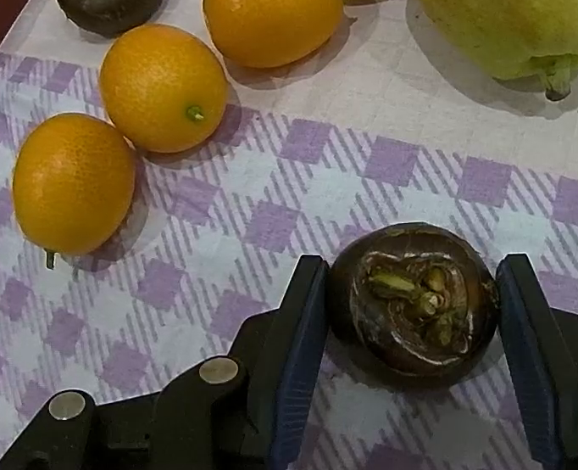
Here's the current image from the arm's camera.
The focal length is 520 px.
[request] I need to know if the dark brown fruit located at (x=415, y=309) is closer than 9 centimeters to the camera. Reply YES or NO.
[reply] NO.
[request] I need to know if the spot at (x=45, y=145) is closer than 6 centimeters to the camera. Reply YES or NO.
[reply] NO.
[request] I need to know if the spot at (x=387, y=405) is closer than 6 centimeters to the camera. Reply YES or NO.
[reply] NO.
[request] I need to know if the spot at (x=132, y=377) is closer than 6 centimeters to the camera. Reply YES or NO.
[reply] NO.
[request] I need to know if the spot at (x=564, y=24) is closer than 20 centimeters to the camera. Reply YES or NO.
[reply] YES.
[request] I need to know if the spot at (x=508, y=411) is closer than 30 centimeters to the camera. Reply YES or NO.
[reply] YES.
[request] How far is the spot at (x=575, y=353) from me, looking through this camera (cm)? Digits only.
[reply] 7.9
